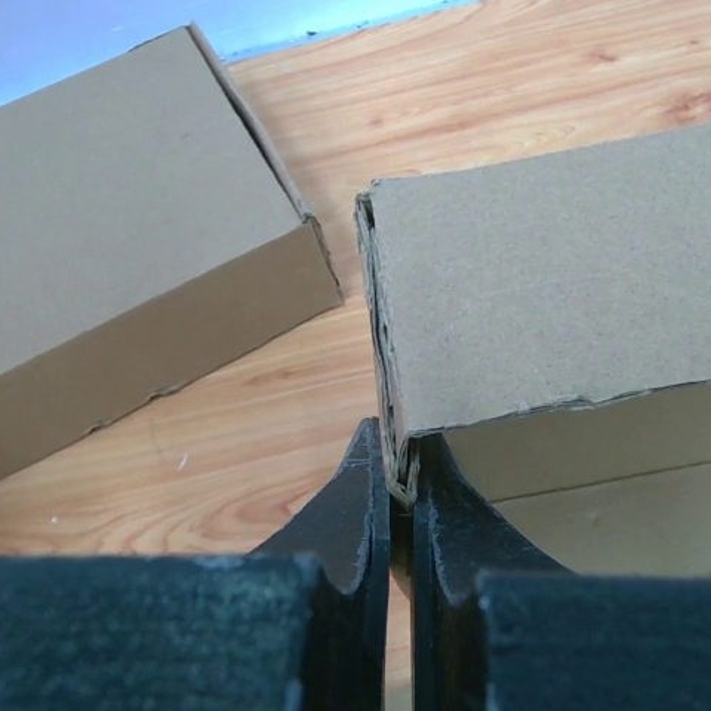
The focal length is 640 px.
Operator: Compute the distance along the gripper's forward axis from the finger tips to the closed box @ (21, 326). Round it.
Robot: About 4 in.
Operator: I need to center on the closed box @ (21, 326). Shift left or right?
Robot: Left.
